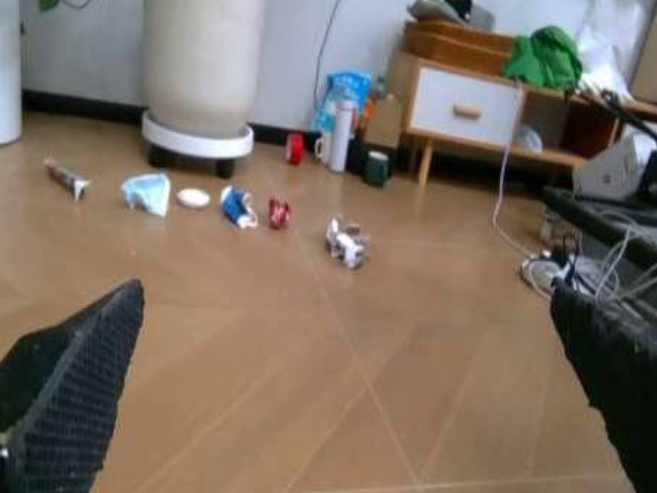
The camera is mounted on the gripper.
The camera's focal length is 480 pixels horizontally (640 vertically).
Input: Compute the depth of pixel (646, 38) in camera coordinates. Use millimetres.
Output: 2445 millimetres
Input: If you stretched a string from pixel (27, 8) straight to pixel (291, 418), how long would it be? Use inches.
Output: 64.7 inches
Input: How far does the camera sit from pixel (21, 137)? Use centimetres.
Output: 148.6 centimetres
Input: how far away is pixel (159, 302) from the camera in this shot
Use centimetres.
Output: 89.4 centimetres
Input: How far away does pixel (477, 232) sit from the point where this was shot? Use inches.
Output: 65.5 inches
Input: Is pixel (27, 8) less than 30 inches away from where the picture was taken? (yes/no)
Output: No
